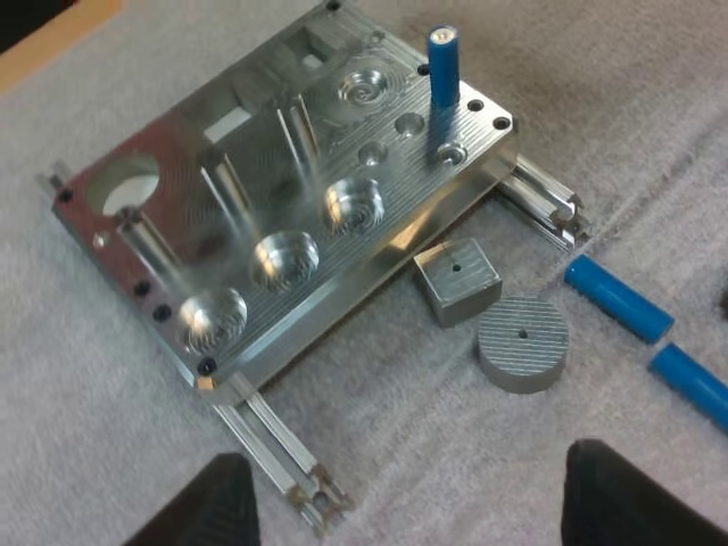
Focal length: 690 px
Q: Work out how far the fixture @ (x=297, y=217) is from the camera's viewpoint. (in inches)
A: Roughly 16.0 in.
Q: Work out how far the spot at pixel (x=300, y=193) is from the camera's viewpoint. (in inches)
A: Roughly 16.3 in.
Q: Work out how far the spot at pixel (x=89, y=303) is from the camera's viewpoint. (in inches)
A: Roughly 18.5 in.
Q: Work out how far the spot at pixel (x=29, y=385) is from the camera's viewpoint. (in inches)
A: Roughly 17.5 in.
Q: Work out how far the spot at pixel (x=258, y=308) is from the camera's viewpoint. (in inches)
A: Roughly 15.0 in.
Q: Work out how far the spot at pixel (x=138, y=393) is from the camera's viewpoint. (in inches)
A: Roughly 16.9 in.
